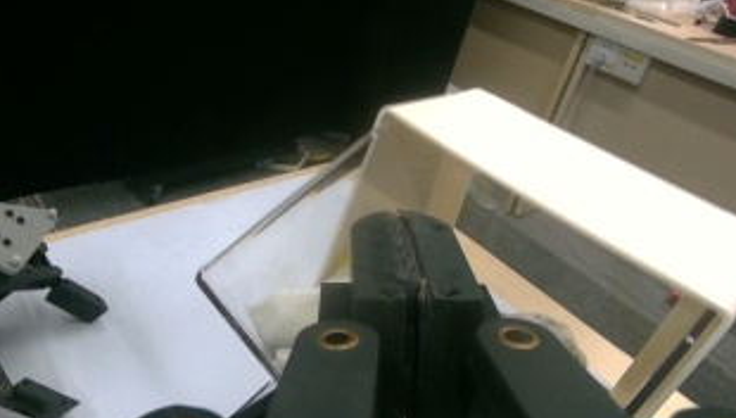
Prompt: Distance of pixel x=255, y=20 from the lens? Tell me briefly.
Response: The depth of pixel x=255, y=20 is 42.3 inches.

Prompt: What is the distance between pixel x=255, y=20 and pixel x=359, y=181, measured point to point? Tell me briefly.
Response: The direct distance between pixel x=255, y=20 and pixel x=359, y=181 works out to 38.1 inches.

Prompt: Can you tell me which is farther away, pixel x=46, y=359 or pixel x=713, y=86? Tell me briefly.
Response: Between pixel x=46, y=359 and pixel x=713, y=86, the more distant from the lens is pixel x=713, y=86.

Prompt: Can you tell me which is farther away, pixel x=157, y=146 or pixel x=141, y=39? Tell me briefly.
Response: Out of pixel x=157, y=146 and pixel x=141, y=39, the one further from the camera is pixel x=157, y=146.

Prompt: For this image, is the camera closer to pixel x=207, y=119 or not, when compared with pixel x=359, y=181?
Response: no

